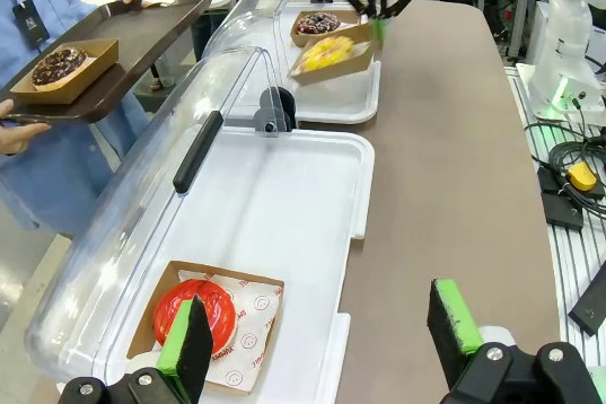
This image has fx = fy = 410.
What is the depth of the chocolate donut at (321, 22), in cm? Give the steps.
Real size ≈ 8.9 cm
Opposite edges: (298, 23), (340, 23)
Size in the image = 340 - 298 = 42 px
Distance = focal length * real size / size in the image = 410 * 8.9 / 42 = 86.9 cm
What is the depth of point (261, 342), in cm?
41.2
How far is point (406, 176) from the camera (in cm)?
55.7
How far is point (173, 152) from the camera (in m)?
0.381
